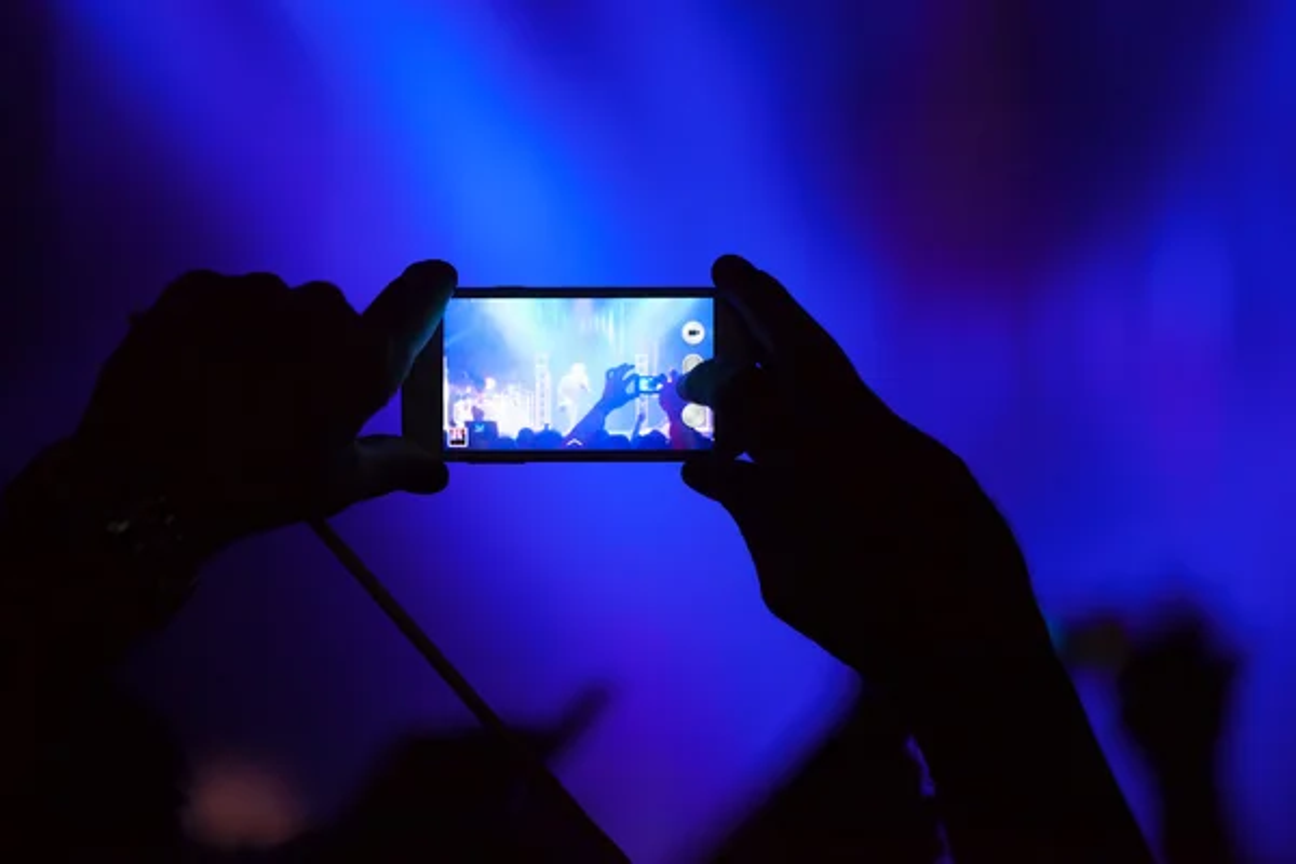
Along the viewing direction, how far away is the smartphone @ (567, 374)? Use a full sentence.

The camera sees the smartphone @ (567, 374) at a depth of 0.433 m.

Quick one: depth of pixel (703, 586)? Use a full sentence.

As far as I can tell, pixel (703, 586) is 0.463 m from the camera.

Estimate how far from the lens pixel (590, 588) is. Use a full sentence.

In this image, the depth of pixel (590, 588) is roughly 0.460 m.

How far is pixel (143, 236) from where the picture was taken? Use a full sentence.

Measured from the camera, pixel (143, 236) is 0.449 m away.

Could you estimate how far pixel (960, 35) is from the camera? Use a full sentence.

The distance from the camera to pixel (960, 35) comes out to 0.451 m.

